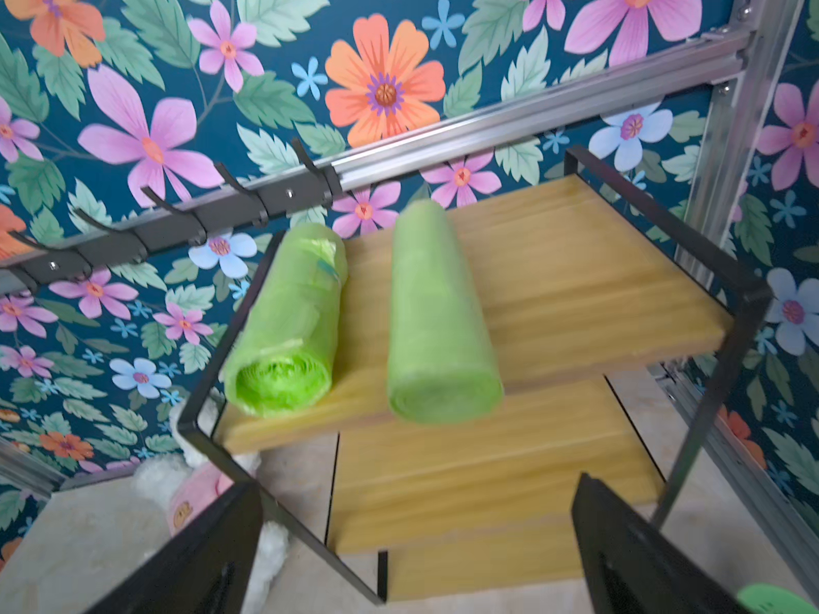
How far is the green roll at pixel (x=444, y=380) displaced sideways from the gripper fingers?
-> right by 10 mm
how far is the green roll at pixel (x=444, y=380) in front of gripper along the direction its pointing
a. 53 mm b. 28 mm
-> a
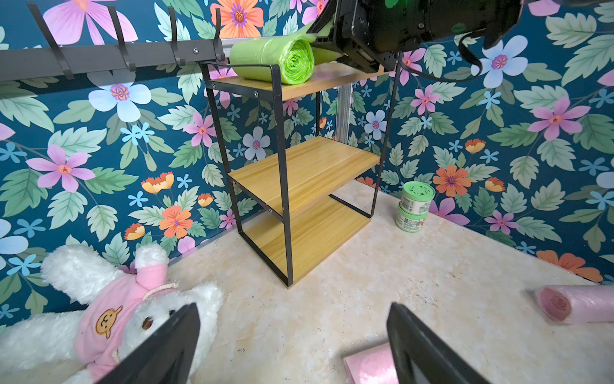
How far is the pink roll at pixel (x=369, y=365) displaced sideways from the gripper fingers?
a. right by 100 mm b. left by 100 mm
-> a
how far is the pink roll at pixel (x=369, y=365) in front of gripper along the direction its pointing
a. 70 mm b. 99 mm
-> b
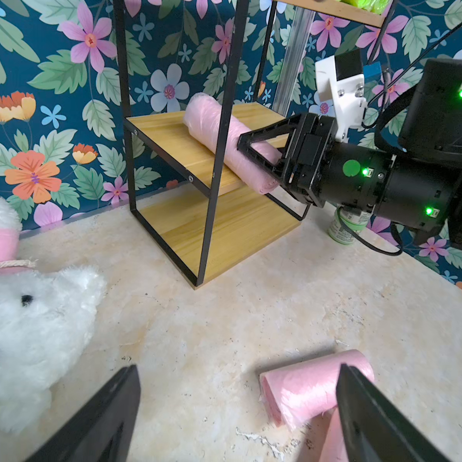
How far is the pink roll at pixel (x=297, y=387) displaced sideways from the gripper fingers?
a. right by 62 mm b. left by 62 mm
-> a
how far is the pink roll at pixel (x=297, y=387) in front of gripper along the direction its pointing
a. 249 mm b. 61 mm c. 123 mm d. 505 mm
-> c
